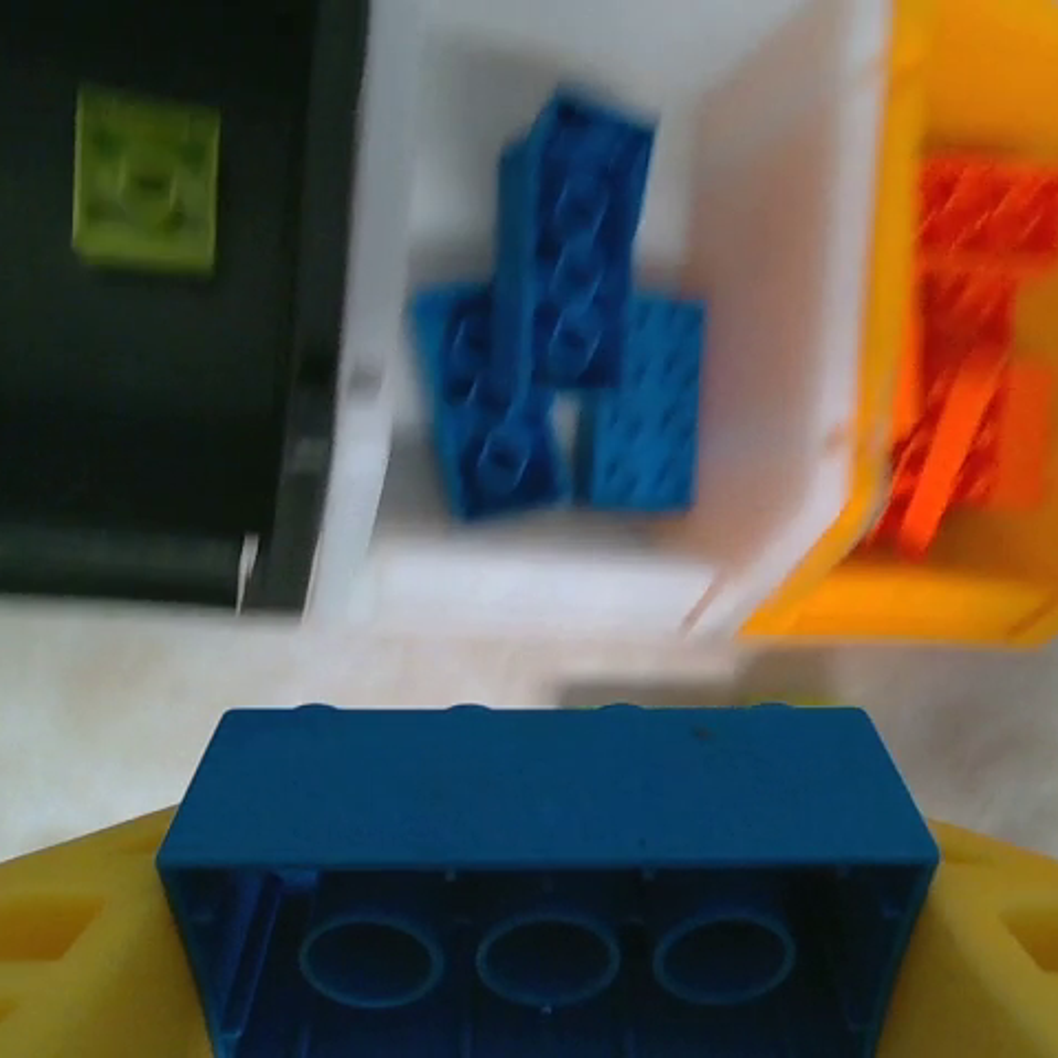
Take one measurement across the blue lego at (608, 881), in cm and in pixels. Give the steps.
True size ≈ 6.3 cm
Edges: (164, 881), (929, 881)
Size in the image = 929 - 164 = 765 px
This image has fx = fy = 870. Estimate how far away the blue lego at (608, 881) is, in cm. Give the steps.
Depth = focal length * true size / size in the image = 870 * 6.3 / 765 = 7.2 cm
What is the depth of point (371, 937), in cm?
8.1
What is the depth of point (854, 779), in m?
0.076
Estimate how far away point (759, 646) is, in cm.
29.4
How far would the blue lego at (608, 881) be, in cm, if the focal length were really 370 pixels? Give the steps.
Depth = focal length * true size / size in the image = 370 * 6.3 / 765 = 3.0 cm
